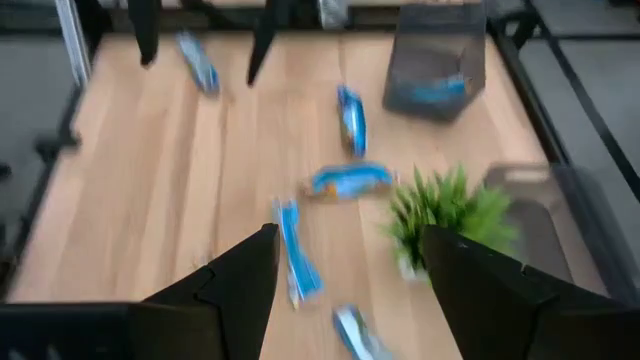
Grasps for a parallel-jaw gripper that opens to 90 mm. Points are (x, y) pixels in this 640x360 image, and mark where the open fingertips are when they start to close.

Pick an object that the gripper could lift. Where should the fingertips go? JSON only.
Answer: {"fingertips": [[185, 71], [214, 60]]}

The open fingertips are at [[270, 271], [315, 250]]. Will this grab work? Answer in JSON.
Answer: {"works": true}

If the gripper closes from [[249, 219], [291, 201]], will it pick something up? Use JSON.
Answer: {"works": false, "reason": "off_balance"}

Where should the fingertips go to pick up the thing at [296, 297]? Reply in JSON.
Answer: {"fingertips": [[279, 257], [309, 247]]}

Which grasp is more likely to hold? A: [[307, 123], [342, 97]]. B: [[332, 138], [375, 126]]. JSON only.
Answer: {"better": "B", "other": "finger_hits_object"}

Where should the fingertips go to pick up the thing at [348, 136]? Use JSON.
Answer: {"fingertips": [[334, 125], [369, 124]]}

